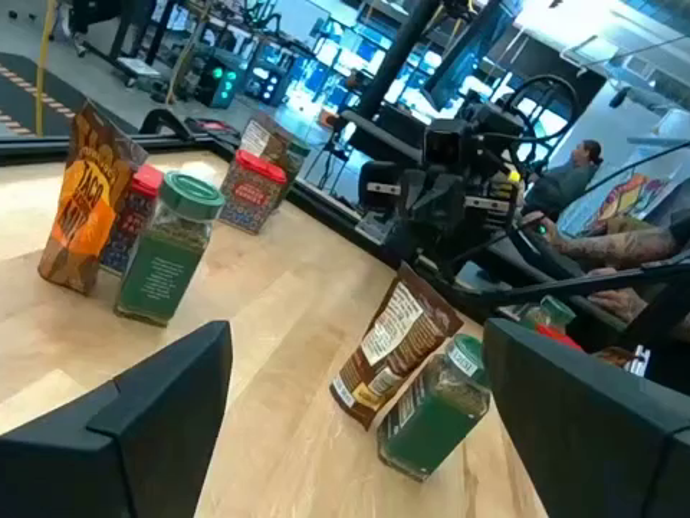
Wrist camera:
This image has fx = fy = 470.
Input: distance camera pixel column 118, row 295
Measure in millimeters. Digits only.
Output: 318
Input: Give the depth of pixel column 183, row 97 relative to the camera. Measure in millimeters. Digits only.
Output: 4791
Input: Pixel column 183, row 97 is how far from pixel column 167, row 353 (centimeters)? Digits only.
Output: 528.5
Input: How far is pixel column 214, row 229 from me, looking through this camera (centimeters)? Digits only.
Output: 52.6
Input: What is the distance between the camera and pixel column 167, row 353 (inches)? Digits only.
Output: 3.3
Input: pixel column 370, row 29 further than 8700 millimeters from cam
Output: no
